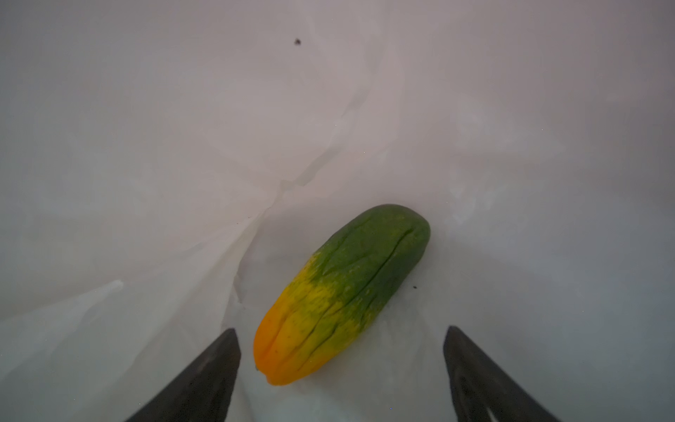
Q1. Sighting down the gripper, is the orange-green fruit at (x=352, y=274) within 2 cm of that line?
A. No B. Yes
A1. B

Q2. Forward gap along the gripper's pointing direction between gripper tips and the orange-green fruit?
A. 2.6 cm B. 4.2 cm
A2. B

